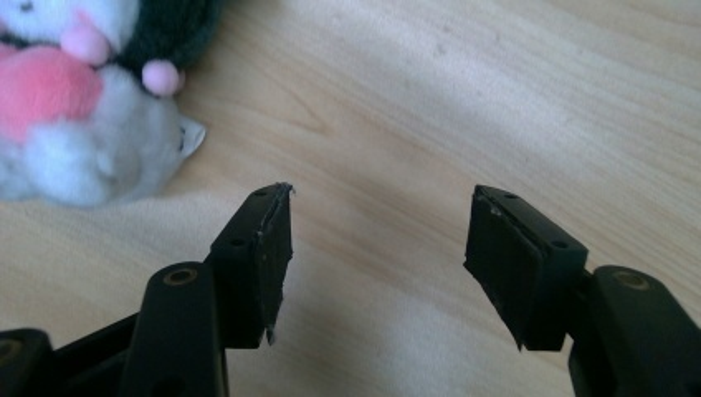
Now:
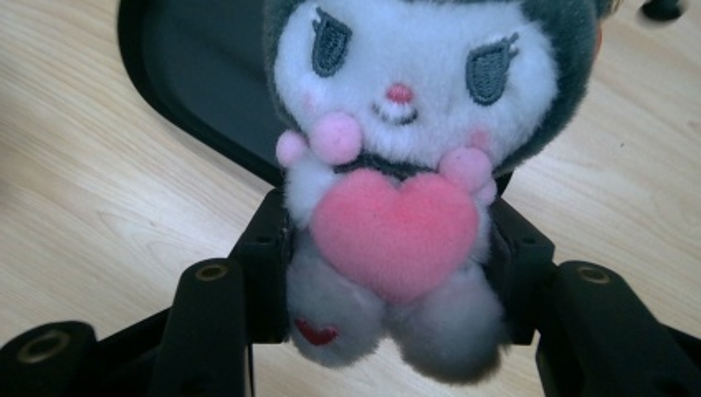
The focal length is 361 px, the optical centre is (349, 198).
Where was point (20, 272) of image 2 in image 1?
out of view
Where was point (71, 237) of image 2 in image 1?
out of view
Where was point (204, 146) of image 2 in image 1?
out of view
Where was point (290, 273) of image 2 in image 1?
moved
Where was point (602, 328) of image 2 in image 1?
on the gripper
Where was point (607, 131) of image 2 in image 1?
out of view
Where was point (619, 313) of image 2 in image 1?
on the gripper
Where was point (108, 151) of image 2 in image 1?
out of view
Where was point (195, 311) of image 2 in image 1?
on the gripper
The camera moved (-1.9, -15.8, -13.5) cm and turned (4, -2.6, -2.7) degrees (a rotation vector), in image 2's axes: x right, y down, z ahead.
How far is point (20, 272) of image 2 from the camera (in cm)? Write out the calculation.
In image 1: out of view, so can't triangulate
Depth ≈ 28.0 cm
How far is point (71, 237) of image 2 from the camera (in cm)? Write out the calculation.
In image 1: out of view, so can't triangulate
Depth ≈ 27.8 cm
